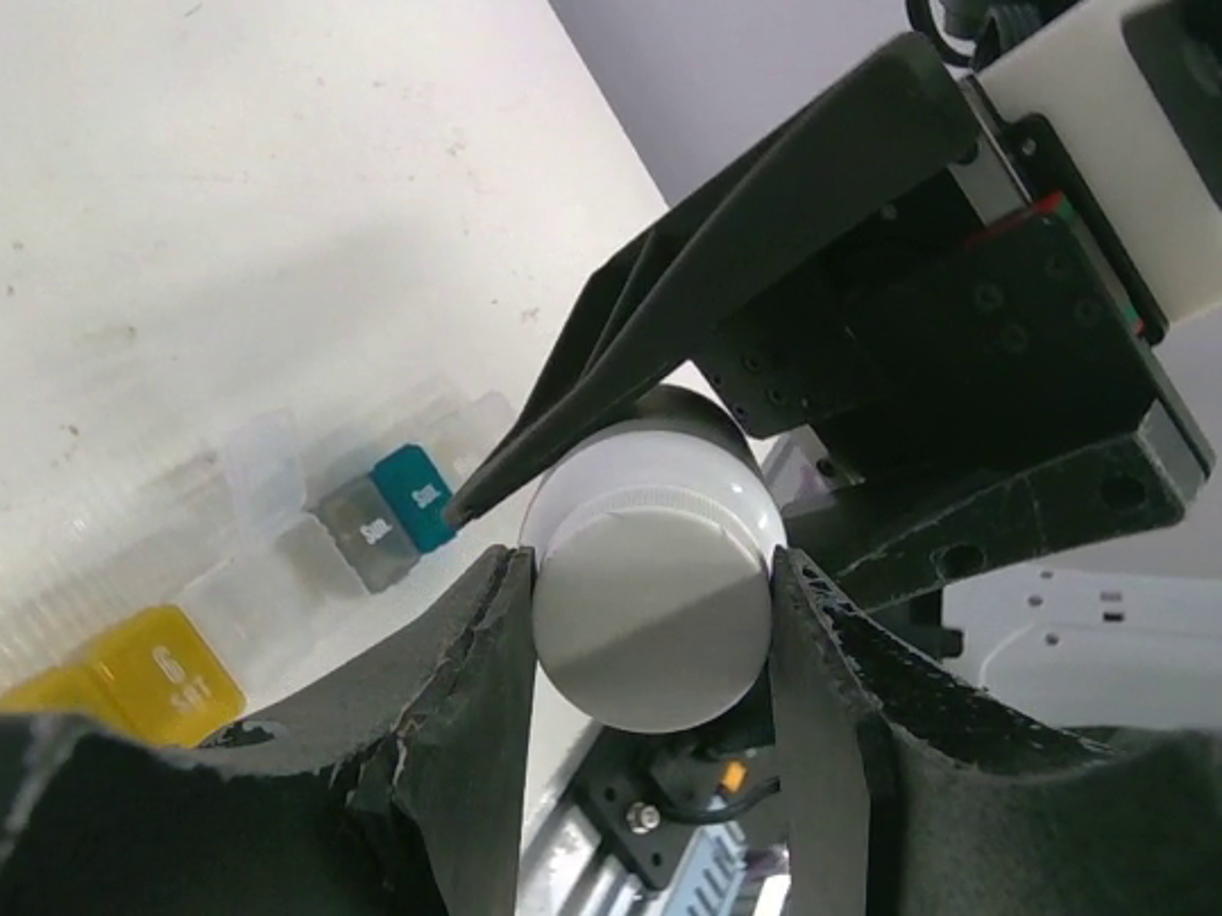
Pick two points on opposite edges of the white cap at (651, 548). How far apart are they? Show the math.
Real size ≈ 5.0 cm
Opposite edges: (627, 728), (667, 431)
Size in the image = sqrt((667 - 627)^2 + (728 - 431)^2) = 300 px
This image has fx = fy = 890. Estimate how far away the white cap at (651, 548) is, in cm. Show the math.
Distance from the camera = focal length * real size / size in the image = 890 * 5.0 / 300 = 14.8 cm
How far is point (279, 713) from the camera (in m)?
0.08
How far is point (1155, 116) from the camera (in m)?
0.15
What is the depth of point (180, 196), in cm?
33.0
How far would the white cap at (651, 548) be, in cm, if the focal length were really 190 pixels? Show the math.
Distance from the camera = focal length * real size / size in the image = 190 * 5.0 / 300 = 3.2 cm
